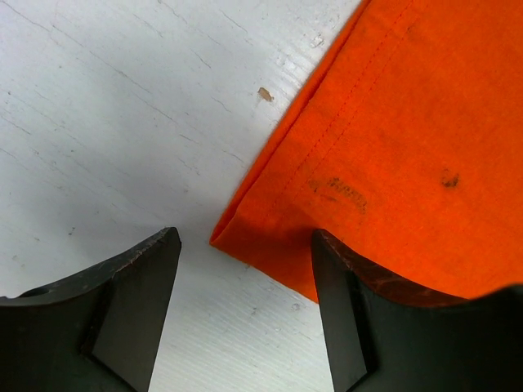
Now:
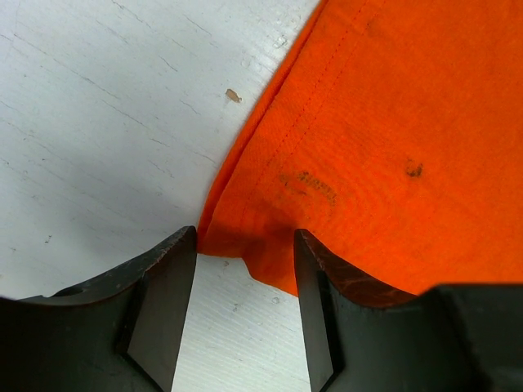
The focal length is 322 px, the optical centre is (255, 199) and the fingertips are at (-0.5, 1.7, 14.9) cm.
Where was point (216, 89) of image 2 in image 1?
[248, 87]
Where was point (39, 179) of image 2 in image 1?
[67, 170]
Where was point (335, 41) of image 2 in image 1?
[374, 45]
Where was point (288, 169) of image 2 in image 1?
[319, 175]
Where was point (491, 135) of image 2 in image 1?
out of view
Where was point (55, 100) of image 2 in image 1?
[88, 92]
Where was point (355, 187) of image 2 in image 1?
[387, 195]
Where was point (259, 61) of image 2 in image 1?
[294, 60]
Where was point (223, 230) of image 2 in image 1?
[244, 232]
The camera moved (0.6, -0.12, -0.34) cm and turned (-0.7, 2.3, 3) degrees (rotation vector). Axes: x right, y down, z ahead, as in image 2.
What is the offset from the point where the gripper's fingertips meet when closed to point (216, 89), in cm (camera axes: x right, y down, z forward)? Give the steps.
In image 1: (248, 87)
Lens distortion: small
Without the rotation = (248, 87) rotated by (0.7, -2.3, -3) degrees = (229, 83)
Parallax in x = 229 - 216 = 13 px
Pixels from centre = 229 - 255 = -26 px
Depth = (focal length * move right - pixels from centre * move ahead) / parallax = (322 * 0.6 - (-26) * (-0.34)) / 13 = (193.2 - 8.84) / 13 = 184.36 / 13 = 14.2 cm
Right of the camera = (x - centre x) * depth / focal length = (216 - 255) * 14.2 / 322 = -1.7 cm
Down from the camera = (y - centre y) * depth / focal length = (89 - 199) * 14.2 / 322 = -4.9 cm
From the fingertips = (right, down, depth) - fingertips = (-1.7, -4.9, 14.2) - (-0.5, 1.7, 14.9) = (-1.2, -6.6, -0.7) cm
Between the fingers? no
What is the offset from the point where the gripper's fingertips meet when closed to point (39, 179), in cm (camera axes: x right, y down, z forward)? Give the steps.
In image 1: (67, 170)
Lens distortion: small
Without the rotation = (67, 170) rotated by (0.7, -2.3, -3) degrees = (48, 176)
Parallax in x = 48 - 39 = 9 px, too small to triangulate
Depth: about 14.1 cm
Right of the camera = (x - centre x) * depth / focal length = (39 - 255) * 14.1 / 322 = -9.5 cm
Down from the camera = (y - centre y) * depth / focal length = (179 - 199) * 14.1 / 322 = -0.9 cm
From the fingertips = (right, down, depth) - fingertips = (-9.5, -0.9, 14.1) - (-0.5, 1.7, 14.9) = (-9.0, -2.6, -0.8) cm
Between the fingers? no
